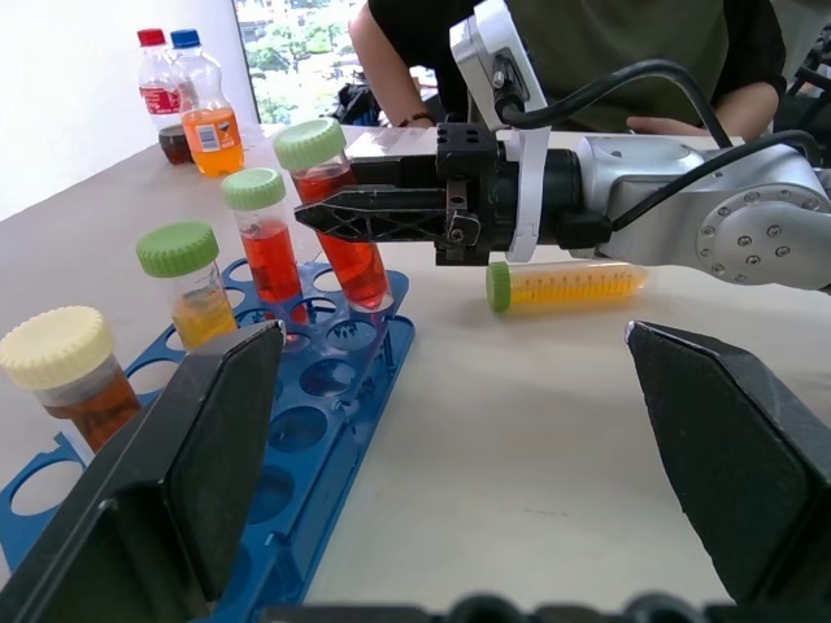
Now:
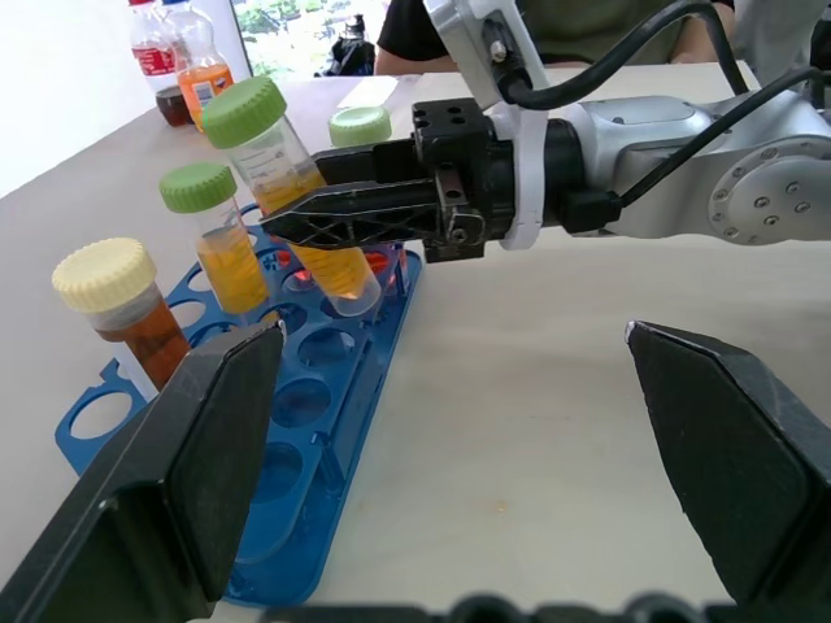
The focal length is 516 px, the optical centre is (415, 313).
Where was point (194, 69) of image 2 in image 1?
[199, 111]
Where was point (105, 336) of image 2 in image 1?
[53, 412]
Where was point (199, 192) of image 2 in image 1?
[179, 256]
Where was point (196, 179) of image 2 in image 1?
[176, 242]
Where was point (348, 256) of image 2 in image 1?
moved
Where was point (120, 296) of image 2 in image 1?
[76, 371]
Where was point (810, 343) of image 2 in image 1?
hidden
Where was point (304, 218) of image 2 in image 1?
moved
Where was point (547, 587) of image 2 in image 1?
out of view
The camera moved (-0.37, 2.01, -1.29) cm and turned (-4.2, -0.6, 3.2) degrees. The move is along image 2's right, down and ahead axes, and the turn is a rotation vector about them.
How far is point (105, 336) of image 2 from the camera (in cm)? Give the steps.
In image 1: (53, 412)
Lens distortion: small
With the camera's turn undone = (53, 412) rotated by (4.2, 0.6, -3.2) degrees = (70, 392)
Shift in y = 392 − 336 = 56 px
Pixels from centre = 392 − 313 = 79 px
Depth = (focal length × move down − pixels from centre × move ahead) / shift = (516 × 2.01 − 79 × (-1.29)) / 56 = (1037.16 − (-101.91)) / 56 = 1139.07 / 56 = 20.3 cm
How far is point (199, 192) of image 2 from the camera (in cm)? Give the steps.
In image 1: (179, 256)
Lens distortion: small
With the camera's turn undone = (179, 256) rotated by (4.2, 0.6, -3.2) degrees = (179, 231)
Shift in y = 231 − 192 = 39 px
Pixels from centre = 231 − 313 = -82 px
Depth = (focal length × move down − pixels from centre × move ahead) / shift = (516 × 2.01 − (-82) × (-1.29)) / 39 = (1037.16 − 105.78) / 39 = 931.38 / 39 = 23.9 cm
